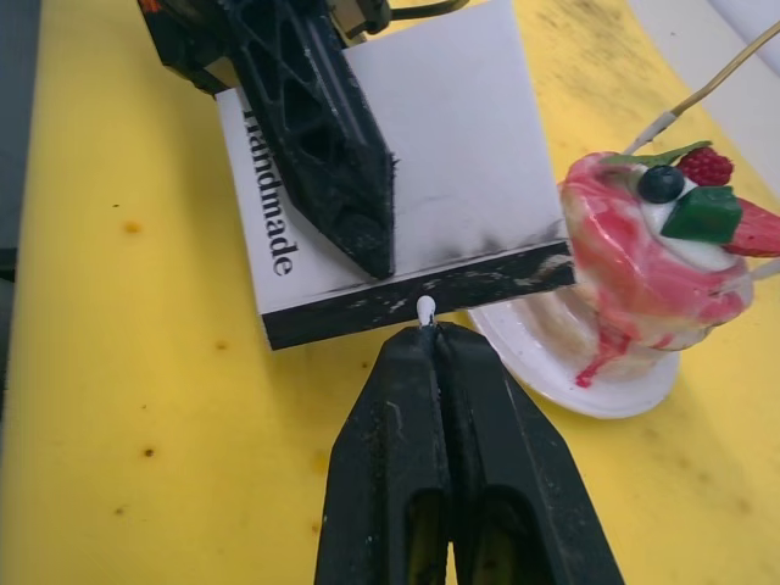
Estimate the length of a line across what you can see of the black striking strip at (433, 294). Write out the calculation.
Real size ≈ 8.2 cm
Endpoints: (267, 335), (572, 261)
Size in pixels = sqrt((572 - 267)^2 + (335 - 261)^2) = 314 px
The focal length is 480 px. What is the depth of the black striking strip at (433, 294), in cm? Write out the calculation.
Depth = focal length * real size / size in pixels = 480 * 8.2 / 314 = 12.5 cm
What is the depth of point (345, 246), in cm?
12.1
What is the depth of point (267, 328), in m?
0.13
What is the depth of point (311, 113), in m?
0.12
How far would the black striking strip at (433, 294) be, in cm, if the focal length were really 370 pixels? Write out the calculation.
Depth = focal length * real size / size in pixels = 370 * 8.2 / 314 = 9.7 cm
